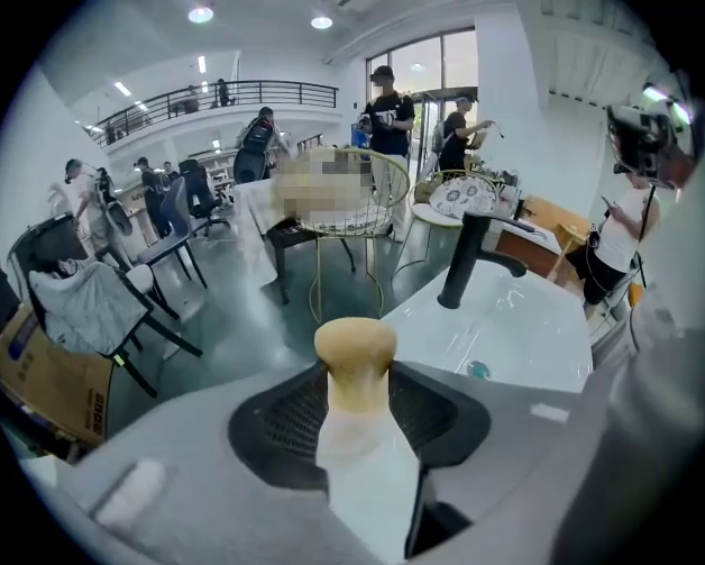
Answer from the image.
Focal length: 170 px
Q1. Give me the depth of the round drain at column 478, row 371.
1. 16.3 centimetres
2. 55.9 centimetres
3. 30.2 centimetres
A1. 3.

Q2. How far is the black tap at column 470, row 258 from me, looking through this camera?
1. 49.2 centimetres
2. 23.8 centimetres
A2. 2.

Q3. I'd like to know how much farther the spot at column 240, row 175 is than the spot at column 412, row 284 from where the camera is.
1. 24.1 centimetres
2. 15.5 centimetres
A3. 1.

